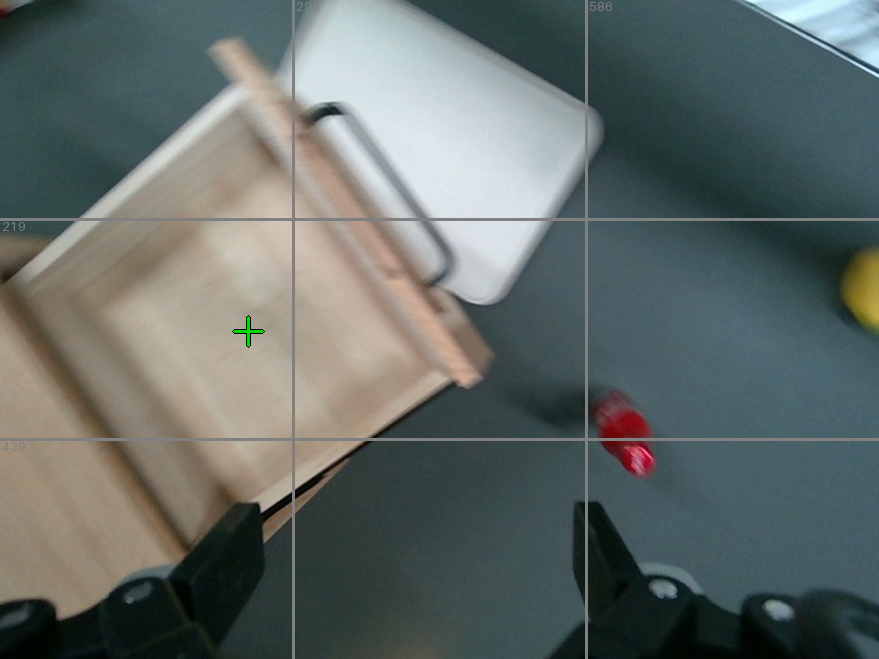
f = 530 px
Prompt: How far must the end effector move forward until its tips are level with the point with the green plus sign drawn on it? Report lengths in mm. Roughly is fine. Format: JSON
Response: {"answer_mm": 276}

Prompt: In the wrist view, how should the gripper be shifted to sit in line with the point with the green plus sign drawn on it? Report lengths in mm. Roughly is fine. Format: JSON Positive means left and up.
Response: {"left_mm": 151, "up_mm": 17}

